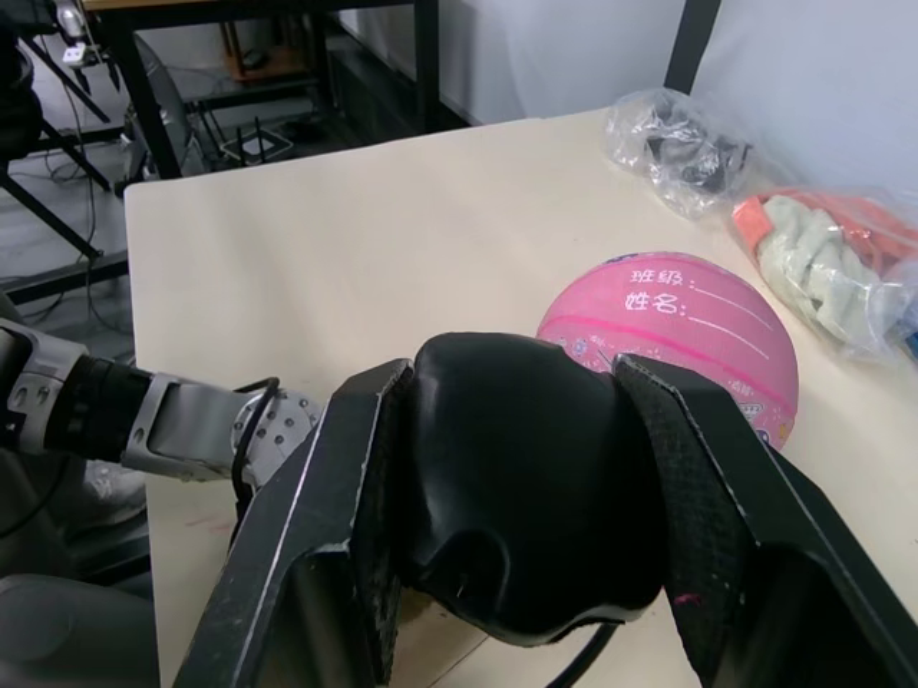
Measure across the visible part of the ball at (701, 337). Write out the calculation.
Physical size ≈ 14.5 cm
Endpoints: (572, 282), (798, 378)
Size in pixels = sqrt((798 - 572)^2 + (378 - 282)^2) = 246 px
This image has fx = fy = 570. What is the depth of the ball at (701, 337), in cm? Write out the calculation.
Depth = focal length * physical size / size in pixels = 570 * 14.5 / 246 = 33.6 cm
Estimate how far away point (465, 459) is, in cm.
7.4
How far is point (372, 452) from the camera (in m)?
0.069
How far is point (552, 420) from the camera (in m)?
0.080
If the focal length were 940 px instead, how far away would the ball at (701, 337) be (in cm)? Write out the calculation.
Depth = focal length * physical size / size in pixels = 940 * 14.5 / 246 = 55.4 cm
